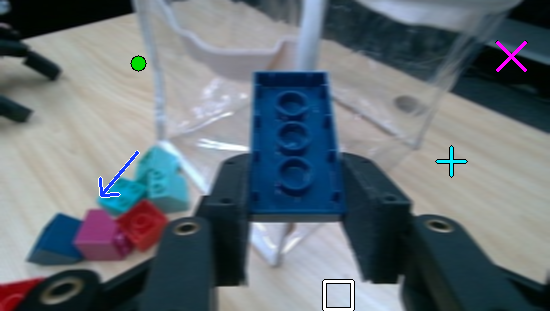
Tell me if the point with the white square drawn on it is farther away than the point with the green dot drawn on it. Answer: No.
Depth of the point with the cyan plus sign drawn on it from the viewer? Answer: That's 36.5 centimetres.
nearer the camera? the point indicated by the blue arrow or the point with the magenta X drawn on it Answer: The nearer one is the point indicated by the blue arrow.
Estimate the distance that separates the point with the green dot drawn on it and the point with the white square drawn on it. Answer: Estimated: 44.0 centimetres.
